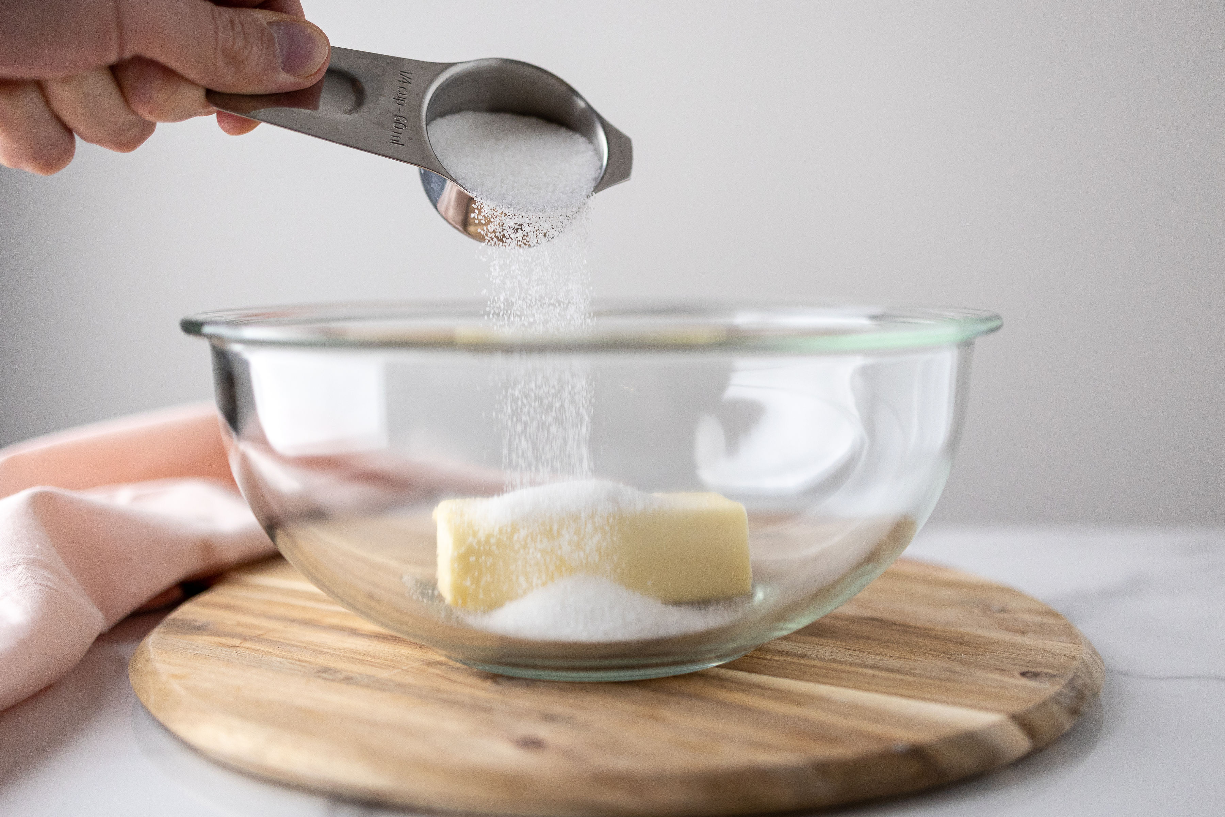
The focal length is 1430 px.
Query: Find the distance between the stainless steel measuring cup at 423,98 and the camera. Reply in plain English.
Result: The image puts the stainless steel measuring cup at 423,98 at a depth of 515 mm.
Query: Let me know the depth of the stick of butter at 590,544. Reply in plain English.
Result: Measured from the camera, the stick of butter at 590,544 is 412 mm away.
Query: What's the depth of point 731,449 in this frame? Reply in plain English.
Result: The distance between the lens and point 731,449 is 409 mm.
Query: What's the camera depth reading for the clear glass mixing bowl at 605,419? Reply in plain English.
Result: The camera sees the clear glass mixing bowl at 605,419 at a depth of 405 mm.
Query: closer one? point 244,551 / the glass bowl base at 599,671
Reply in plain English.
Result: Point 244,551 and the glass bowl base at 599,671 differ in depth, and the closer of them is the glass bowl base at 599,671.
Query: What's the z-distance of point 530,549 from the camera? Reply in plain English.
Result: By my estimate, point 530,549 is 417 mm from the camera.
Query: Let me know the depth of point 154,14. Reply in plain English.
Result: The camera sees point 154,14 at a depth of 471 mm.
